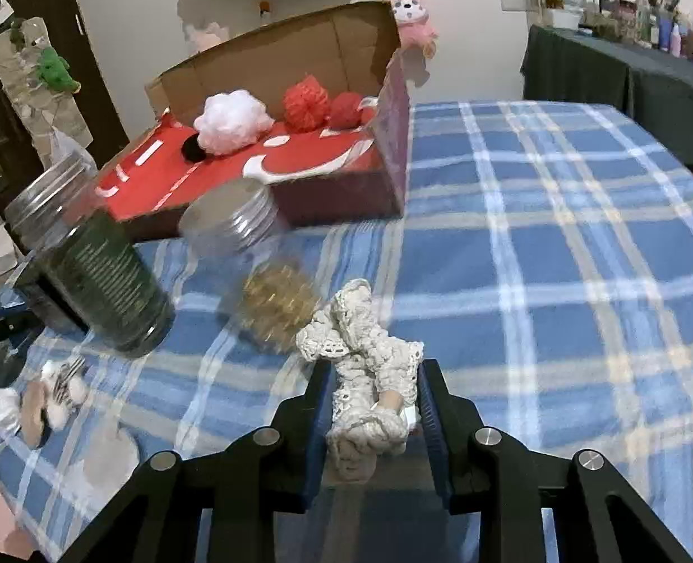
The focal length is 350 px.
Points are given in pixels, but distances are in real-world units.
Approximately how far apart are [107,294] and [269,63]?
0.364m

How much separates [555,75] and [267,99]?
0.835m

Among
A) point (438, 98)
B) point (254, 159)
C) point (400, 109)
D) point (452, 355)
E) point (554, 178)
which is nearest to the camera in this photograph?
point (452, 355)

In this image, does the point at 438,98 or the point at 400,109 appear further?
the point at 438,98

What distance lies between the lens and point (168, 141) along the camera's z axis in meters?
0.431

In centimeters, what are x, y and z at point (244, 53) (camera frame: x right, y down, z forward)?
(-14.1, -30.0, 37.2)

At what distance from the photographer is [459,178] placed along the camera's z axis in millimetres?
240

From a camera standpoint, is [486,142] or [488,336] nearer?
[488,336]

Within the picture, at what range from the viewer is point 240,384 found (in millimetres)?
159

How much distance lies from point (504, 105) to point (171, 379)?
1.384 ft

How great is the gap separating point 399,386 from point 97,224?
172 mm

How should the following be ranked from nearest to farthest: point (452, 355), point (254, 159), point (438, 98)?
point (452, 355)
point (254, 159)
point (438, 98)

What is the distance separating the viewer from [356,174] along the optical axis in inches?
7.70

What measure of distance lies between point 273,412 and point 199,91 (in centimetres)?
46.8

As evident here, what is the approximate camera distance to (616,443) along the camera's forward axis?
89 millimetres

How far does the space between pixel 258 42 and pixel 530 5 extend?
1030 mm

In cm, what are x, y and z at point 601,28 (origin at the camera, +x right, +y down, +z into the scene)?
(72.4, -74.9, 59.0)

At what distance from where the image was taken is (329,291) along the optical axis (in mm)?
190

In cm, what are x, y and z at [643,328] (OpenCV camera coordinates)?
(13.9, 2.3, 11.7)

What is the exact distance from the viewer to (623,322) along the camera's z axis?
0.406 feet

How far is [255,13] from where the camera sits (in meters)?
0.958

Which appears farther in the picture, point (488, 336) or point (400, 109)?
point (400, 109)

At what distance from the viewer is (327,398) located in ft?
0.335
